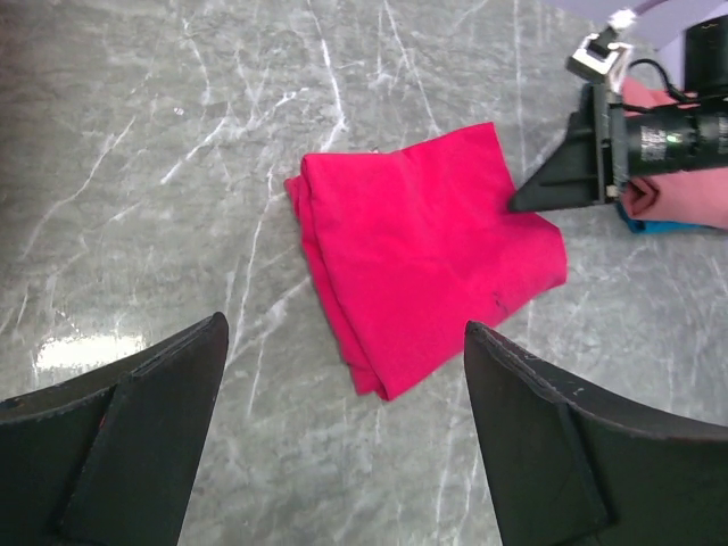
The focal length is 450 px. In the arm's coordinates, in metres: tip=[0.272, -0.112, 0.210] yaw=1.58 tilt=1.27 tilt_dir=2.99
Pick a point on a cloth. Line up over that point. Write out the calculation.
Cloth: pixel (415, 249)
Spot straight below the gripper: (231, 385)
Gap right in the picture ≈ 0.137 m
Gap up in the picture ≈ 0.119 m
Picture right, in the arm's axes = (cos(yaw), sin(yaw)) = (cos(1.58), sin(1.58)) = (-0.009, 1.000)
Picture up, in the arm's axes = (-sin(yaw), cos(yaw)) = (-1.000, -0.009)
Move = gap right * picture right + gap up * picture up = 0.137 * (-0.009, 1.000) + 0.119 * (-1.000, -0.009) = (-0.120, 0.136) m
Target = tip + move = (0.272, -0.112) + (-0.120, 0.136) = (0.152, 0.024) m
Length of the move = sqrt((-0.120)^2 + 0.136^2) = 0.181 m
Lined up before the move (within 0.02 m)? 0.181 >= 0.02, so no
